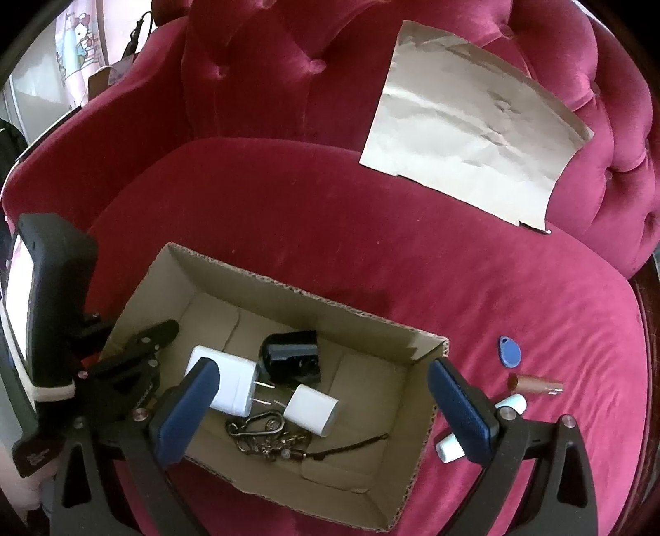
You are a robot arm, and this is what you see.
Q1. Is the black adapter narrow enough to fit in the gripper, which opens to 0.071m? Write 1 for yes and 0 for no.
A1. 1

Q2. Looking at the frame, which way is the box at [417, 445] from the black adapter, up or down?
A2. down

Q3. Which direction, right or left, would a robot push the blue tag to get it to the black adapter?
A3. left

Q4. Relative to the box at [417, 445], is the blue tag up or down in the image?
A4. up

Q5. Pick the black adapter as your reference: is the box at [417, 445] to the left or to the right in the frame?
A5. right

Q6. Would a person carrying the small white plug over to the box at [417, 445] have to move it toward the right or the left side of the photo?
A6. right

